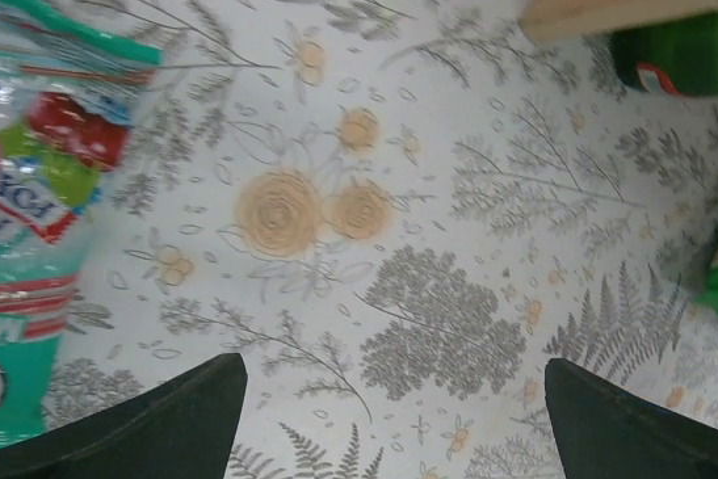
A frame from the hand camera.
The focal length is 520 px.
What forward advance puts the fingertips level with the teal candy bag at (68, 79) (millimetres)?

Close to 84 millimetres.

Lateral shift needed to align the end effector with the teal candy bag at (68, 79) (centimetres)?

10.8 centimetres to the left, roughly.

